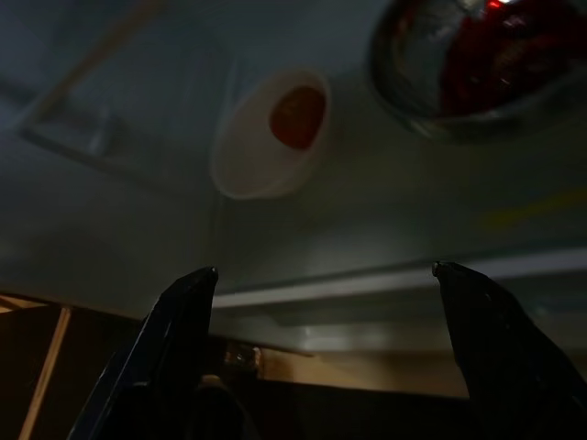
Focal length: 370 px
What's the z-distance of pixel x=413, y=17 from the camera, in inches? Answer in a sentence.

From the viewpoint of this photo, pixel x=413, y=17 is 11.1 in away.

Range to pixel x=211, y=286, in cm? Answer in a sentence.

The depth of pixel x=211, y=286 is 10.0 cm.

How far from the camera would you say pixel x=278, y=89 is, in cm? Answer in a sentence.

Seen from the camera, pixel x=278, y=89 lies at a depth of 40.5 cm.

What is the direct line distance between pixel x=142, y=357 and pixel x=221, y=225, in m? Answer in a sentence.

A straight line from pixel x=142, y=357 to pixel x=221, y=225 would be 0.362 m long.

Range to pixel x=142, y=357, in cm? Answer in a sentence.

The estimated depth of pixel x=142, y=357 from the camera is 6.7 cm.

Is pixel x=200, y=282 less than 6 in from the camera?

yes

